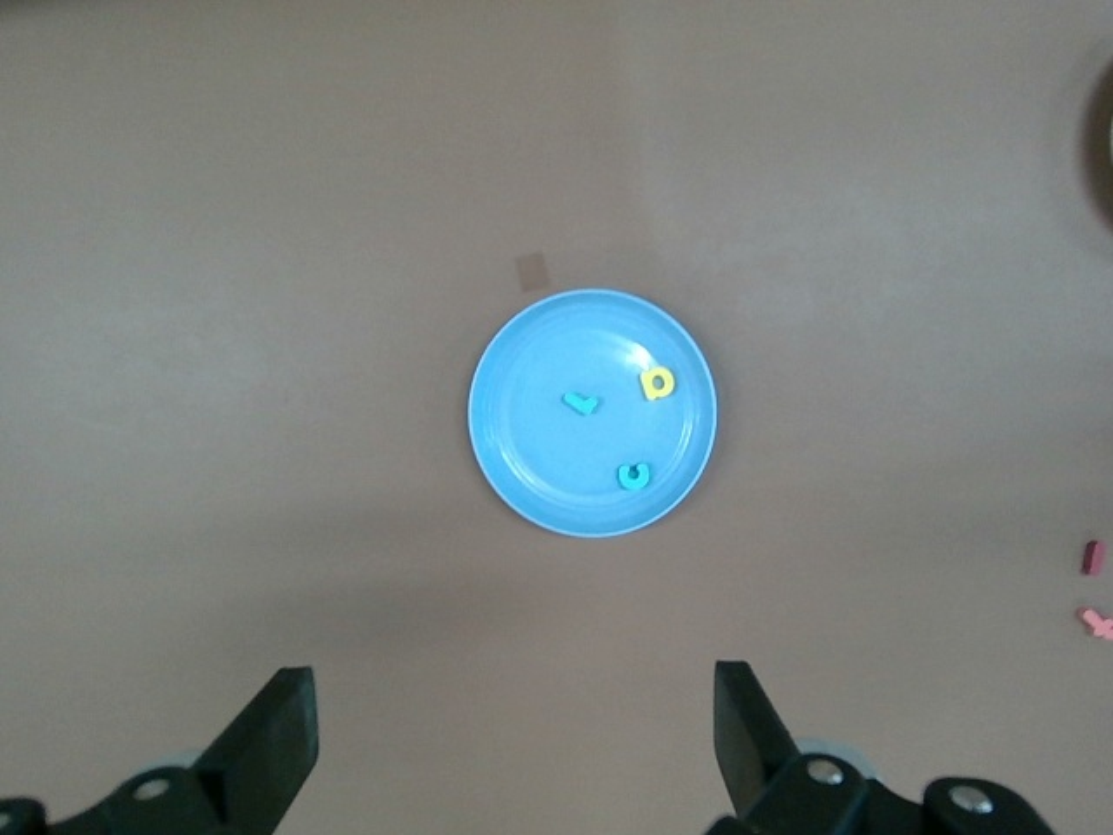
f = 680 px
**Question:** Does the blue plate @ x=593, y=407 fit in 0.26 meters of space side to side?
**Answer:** Yes.

